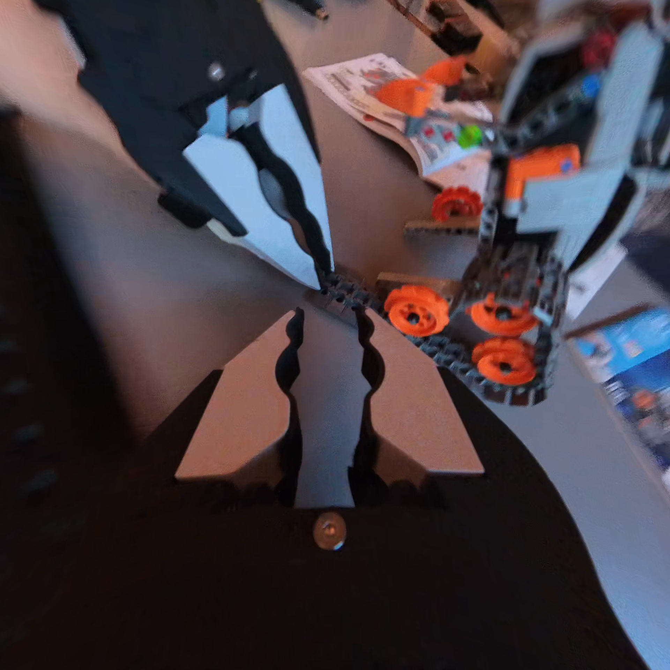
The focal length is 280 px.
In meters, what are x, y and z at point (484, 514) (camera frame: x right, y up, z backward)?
(0.030, -0.036, -0.056)

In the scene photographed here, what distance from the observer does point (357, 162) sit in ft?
0.860

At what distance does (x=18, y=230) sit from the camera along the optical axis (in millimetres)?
155

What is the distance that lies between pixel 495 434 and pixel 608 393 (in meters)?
0.212

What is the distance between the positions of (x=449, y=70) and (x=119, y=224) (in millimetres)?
219

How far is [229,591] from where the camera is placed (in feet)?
0.142

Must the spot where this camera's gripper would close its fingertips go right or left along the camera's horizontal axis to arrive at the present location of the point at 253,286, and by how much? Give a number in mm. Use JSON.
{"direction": "left", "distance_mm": 53}

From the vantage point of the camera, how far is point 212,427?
0.074 m

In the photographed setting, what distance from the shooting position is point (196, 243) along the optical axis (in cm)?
19.4

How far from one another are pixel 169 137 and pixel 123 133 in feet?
0.051

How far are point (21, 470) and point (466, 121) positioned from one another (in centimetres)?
22.4

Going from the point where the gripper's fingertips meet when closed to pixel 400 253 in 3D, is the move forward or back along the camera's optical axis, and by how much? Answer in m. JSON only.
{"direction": "forward", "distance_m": 0.074}

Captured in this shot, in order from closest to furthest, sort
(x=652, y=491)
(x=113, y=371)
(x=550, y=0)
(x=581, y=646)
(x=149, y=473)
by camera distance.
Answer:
(x=581, y=646) → (x=149, y=473) → (x=550, y=0) → (x=113, y=371) → (x=652, y=491)

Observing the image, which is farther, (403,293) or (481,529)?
(403,293)

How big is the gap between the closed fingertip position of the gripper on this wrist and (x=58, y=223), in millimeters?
186

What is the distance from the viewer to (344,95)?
300 mm

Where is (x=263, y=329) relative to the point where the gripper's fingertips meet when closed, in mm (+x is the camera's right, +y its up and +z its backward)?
(-44, -10, -25)

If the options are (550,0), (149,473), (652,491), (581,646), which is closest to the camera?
(581,646)

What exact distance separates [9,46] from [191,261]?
139 millimetres

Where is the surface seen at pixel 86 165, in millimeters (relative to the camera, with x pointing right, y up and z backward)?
(-179, 122, -202)

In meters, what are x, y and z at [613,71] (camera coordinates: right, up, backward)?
(0.089, 0.085, -0.090)

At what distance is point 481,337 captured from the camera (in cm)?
20.8

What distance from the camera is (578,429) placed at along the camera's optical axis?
7.65 inches

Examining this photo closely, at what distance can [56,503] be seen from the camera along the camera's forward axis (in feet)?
0.359

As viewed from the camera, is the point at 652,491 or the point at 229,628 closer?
the point at 229,628

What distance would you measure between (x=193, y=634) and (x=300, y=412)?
123 millimetres

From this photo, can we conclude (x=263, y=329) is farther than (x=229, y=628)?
Yes
